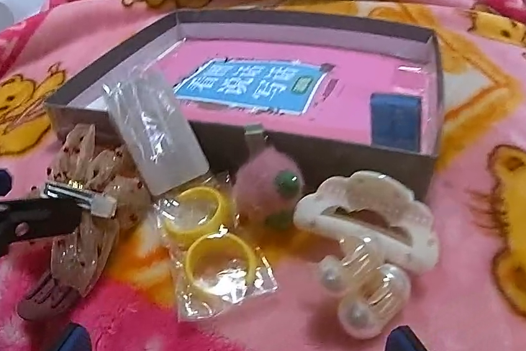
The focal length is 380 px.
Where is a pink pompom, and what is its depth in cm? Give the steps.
Location: (270, 180)
Endpoints: (255, 221), (281, 153)
Size in the image = sqrt((281 - 255)^2 + (221 - 153)^2) = 73 px
Real size ≈ 3.9 cm
Depth = focal length * real size / size in the image = 380 * 3.9 / 73 = 20.3 cm
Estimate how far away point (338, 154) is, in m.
0.20
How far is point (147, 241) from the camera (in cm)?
22.0
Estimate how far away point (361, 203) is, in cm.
17.9
